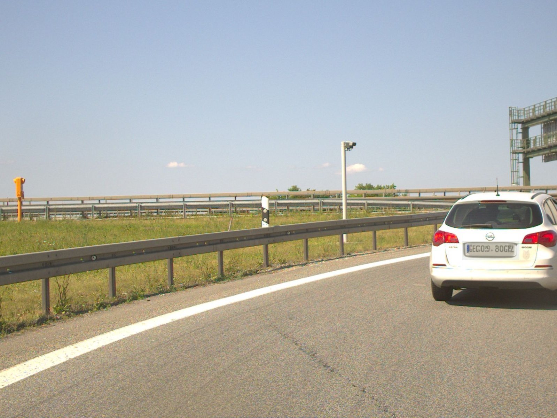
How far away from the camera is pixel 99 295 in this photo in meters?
16.4

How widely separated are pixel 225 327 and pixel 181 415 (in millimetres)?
4805

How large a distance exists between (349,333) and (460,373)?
2683 millimetres

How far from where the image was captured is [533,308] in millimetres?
15481

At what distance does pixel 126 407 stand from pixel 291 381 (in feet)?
5.62

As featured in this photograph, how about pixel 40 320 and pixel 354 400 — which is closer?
pixel 354 400

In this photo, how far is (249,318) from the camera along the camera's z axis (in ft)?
45.2

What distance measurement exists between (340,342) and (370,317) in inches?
98.6

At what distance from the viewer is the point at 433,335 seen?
1252cm

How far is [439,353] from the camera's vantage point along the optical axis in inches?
444

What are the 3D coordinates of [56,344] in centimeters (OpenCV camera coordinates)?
(-208, 126, 1116)

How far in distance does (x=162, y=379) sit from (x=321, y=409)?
1.61 m

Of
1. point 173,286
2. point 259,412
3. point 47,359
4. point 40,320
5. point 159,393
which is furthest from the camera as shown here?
point 173,286

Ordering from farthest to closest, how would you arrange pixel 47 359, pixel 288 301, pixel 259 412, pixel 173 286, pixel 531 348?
pixel 173 286, pixel 288 301, pixel 531 348, pixel 47 359, pixel 259 412

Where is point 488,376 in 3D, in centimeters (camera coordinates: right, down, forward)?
(174, 138, 991)

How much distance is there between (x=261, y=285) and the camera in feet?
58.3

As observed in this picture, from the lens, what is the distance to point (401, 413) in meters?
8.22

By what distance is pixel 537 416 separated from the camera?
8.20 meters

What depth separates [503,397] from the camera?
8851 mm

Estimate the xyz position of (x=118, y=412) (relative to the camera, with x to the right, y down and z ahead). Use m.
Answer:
(-1.07, 1.35, 7.98)

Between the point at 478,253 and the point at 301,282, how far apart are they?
436cm

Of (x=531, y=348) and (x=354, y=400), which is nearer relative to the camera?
(x=354, y=400)

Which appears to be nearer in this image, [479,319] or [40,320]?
[40,320]
